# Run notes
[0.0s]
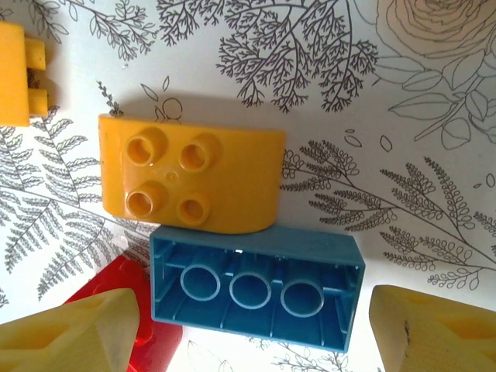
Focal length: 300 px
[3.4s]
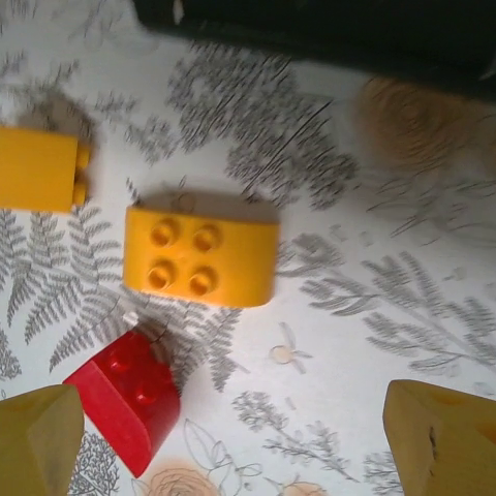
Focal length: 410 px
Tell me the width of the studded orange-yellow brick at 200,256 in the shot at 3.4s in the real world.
3.1 centimeters
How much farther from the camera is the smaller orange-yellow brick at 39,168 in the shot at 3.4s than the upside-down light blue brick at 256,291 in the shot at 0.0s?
6.0 centimeters
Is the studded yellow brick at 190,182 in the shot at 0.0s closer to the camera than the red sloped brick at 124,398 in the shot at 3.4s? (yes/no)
yes
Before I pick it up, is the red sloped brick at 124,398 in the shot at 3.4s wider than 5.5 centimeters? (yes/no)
no
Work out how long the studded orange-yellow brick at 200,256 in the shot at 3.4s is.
5.9 centimeters
